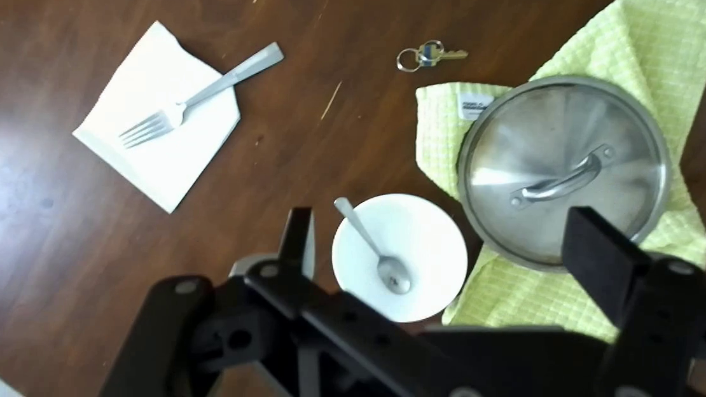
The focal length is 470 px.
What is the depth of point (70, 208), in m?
0.56
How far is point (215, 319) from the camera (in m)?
0.11
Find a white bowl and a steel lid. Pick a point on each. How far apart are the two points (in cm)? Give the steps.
White bowl: pixel (415, 233), depth ≈ 47.9 cm
Steel lid: pixel (565, 147), depth ≈ 44.6 cm
Difference in the image plane ≈ 16.4 cm
Depth difference = 47.9 - 44.6 = 3.3 cm
Total distance = sqrt(difference in the image plane^2 + depth difference^2) = sqrt(16.4^2 + 3.3^2) = 16.7 cm
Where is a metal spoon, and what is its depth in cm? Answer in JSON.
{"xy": [392, 271], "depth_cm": 49.5}
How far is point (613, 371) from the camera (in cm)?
7.4
